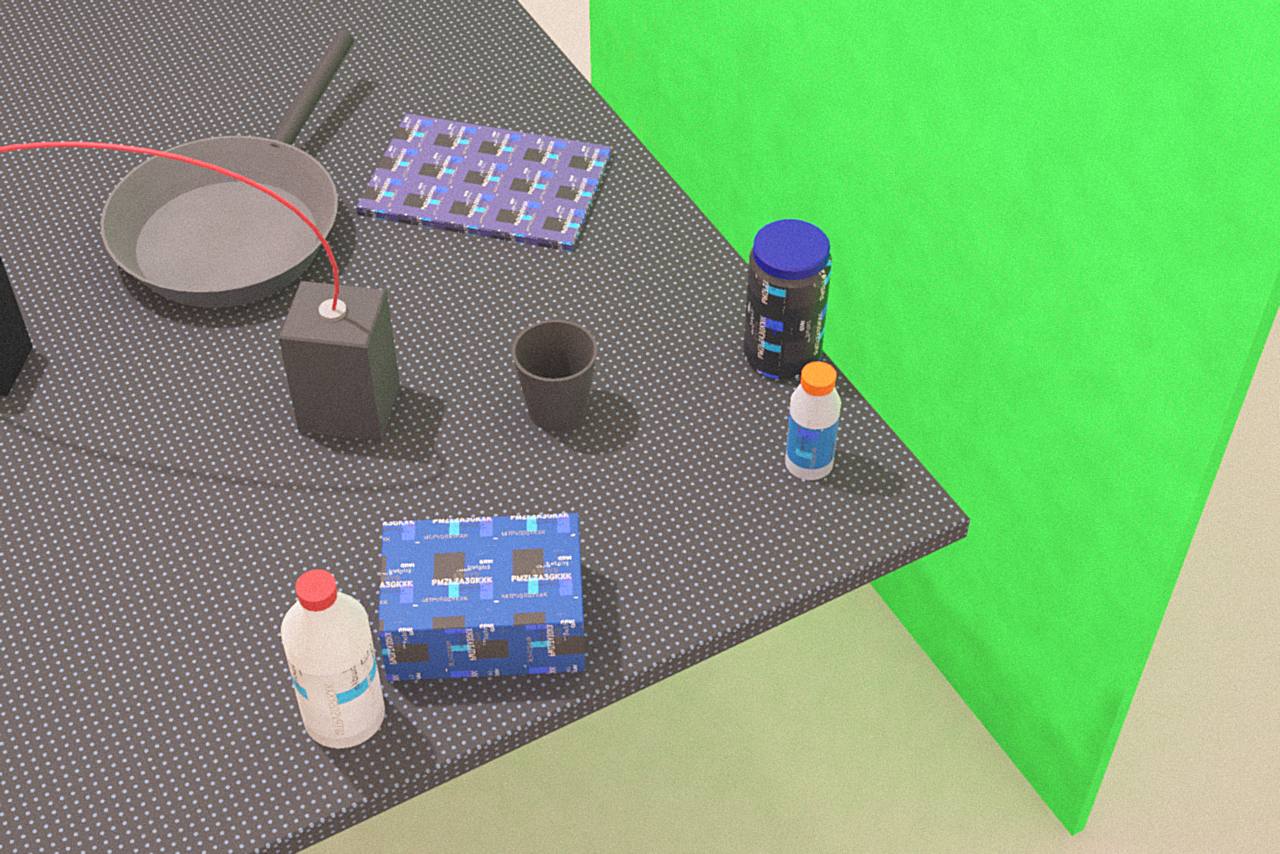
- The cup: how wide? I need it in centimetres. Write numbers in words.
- Seven centimetres.
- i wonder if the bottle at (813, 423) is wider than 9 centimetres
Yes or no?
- No.
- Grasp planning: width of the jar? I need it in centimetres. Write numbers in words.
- Seven centimetres.
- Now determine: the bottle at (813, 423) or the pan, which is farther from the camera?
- The pan.
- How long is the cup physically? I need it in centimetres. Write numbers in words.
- Ten centimetres.
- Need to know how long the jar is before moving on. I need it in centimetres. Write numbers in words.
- Sixteen centimetres.
